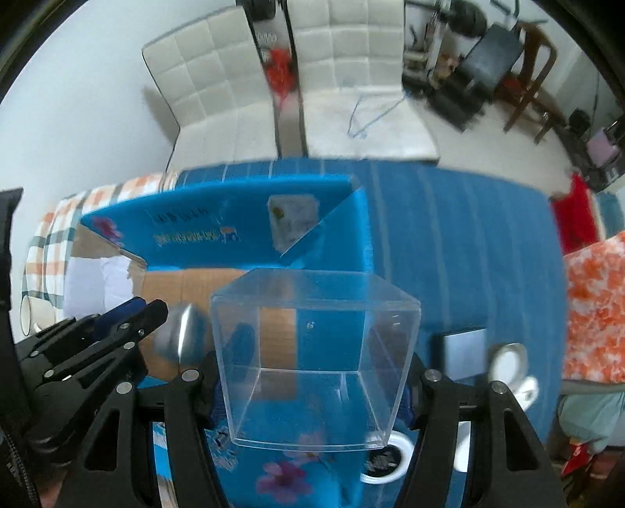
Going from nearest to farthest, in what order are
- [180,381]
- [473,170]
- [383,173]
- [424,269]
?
[180,381] < [424,269] < [383,173] < [473,170]

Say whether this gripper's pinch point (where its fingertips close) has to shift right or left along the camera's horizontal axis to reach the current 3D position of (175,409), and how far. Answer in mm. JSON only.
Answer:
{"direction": "left", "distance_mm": 43}

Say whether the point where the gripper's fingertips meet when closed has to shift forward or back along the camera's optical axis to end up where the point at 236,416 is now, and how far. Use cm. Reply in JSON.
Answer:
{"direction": "back", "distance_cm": 4.6}

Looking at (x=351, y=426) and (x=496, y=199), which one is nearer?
(x=351, y=426)

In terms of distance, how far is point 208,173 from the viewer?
30.8cm

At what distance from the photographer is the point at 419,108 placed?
1200 millimetres

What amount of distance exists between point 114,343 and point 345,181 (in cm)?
17.8

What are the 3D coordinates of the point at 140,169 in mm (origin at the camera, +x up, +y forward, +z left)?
(408, 772, 715)

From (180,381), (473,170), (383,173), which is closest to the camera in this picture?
(180,381)

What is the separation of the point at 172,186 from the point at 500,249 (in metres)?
0.477

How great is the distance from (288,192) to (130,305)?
0.500 feet

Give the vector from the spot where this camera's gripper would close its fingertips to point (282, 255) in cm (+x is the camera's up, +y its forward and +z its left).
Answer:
(4.7, 11.5, 2.8)

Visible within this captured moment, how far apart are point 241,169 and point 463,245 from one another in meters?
0.306

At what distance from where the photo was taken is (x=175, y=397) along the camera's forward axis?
0.204 feet

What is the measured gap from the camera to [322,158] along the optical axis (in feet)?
0.966

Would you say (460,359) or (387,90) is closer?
(460,359)

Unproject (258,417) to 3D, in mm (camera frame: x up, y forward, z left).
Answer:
(-70, 94, 23)

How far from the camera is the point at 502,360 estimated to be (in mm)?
199

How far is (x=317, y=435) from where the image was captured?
85 millimetres

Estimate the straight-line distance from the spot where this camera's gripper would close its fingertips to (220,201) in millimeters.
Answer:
128

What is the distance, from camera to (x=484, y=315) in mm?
232

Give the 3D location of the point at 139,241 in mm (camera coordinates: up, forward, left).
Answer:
(29, 235, 203)

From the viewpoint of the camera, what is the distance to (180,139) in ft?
2.506

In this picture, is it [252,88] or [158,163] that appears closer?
[252,88]

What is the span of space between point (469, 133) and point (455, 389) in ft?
5.622

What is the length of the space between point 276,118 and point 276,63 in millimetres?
840

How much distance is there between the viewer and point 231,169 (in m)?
0.306
